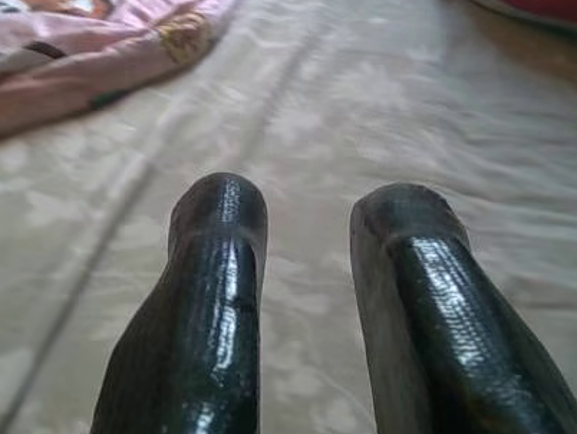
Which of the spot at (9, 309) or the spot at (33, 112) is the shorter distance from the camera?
spot at (9, 309)
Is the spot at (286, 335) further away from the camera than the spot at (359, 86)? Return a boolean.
False
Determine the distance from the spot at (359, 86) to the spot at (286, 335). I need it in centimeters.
32.0
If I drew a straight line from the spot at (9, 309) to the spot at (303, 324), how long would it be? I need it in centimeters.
18.7
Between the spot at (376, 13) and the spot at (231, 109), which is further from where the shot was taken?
spot at (376, 13)
